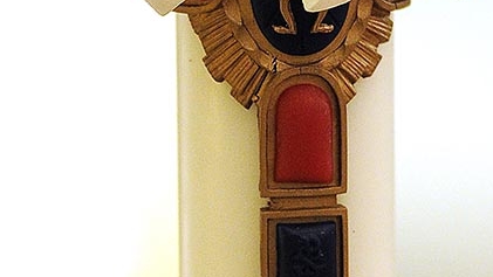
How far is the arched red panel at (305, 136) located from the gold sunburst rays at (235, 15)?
5.0 centimeters
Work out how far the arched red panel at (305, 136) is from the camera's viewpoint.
101.8 centimeters
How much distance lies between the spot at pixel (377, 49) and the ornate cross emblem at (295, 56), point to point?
3.4 centimeters
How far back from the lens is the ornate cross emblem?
101.8 centimeters
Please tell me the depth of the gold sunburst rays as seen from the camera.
101.8 centimeters
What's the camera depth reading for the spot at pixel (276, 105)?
101.9 centimeters
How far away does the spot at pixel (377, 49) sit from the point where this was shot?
103.4 centimeters
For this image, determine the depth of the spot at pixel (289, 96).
101.8 centimeters
